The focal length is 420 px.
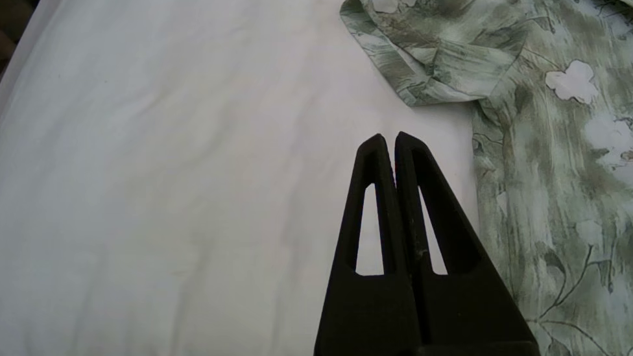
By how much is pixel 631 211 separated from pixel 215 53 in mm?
346

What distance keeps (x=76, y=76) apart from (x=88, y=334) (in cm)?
22.7

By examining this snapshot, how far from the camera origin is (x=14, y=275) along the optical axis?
30.6 centimetres

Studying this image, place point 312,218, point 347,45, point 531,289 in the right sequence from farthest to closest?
point 347,45
point 312,218
point 531,289

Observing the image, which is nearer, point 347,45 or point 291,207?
point 291,207

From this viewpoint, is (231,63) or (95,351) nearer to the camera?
(95,351)

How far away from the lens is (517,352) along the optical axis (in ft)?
0.21

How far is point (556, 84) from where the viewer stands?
1.010ft

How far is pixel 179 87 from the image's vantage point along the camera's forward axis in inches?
14.44

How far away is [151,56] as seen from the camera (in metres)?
0.39

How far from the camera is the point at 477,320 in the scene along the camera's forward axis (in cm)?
7.1

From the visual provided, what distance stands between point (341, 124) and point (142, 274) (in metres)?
0.18

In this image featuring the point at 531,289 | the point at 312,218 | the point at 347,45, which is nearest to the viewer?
the point at 531,289

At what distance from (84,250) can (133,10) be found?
0.800 feet

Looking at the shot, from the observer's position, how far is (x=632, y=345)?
8.94 inches

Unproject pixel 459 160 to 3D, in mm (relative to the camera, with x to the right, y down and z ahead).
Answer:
(105, -13, 297)

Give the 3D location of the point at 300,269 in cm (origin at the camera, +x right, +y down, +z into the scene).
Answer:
(-1.0, 6.0, 28.0)

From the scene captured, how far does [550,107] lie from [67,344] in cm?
37.0

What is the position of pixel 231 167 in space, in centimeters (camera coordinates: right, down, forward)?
(-6.3, -0.8, 32.2)

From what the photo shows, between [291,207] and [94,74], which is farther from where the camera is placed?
[94,74]

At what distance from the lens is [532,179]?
0.27 metres

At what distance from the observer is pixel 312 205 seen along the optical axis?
29.8 cm

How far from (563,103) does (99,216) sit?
0.35 metres
